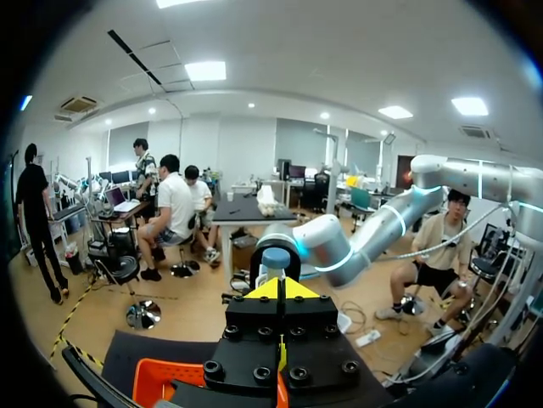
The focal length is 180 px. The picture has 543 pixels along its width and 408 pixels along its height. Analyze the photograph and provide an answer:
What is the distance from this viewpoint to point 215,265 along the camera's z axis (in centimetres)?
198.9

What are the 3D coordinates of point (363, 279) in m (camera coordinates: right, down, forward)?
(0.992, 0.793, 1.875)

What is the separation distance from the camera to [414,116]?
275.6cm

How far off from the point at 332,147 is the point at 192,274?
205.56 inches

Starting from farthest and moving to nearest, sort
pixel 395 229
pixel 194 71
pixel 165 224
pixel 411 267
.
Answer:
pixel 194 71, pixel 165 224, pixel 411 267, pixel 395 229

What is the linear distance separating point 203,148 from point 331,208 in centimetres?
377.5

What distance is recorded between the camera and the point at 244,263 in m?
2.020

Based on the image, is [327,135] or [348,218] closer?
[327,135]

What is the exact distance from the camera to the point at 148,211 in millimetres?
1906

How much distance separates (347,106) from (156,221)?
4070 mm

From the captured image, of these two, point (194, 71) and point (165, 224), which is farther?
point (194, 71)

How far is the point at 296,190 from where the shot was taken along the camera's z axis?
183.86 inches

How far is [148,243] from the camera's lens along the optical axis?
1.544 metres

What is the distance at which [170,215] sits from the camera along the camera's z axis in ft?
4.881

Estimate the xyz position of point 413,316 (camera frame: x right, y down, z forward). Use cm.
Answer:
(127.5, 99.4, 114.5)

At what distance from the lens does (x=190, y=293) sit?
4.905 feet

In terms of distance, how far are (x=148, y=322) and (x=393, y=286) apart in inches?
80.32

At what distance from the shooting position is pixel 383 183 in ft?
14.241

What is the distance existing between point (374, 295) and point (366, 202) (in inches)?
44.57

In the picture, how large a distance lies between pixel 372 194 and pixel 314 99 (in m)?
2.467

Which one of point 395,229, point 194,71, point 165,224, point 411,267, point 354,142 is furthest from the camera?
point 354,142

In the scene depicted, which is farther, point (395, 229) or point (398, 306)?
point (398, 306)

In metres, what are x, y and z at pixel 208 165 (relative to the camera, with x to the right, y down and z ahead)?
(-1.909, -1.253, 4.427)
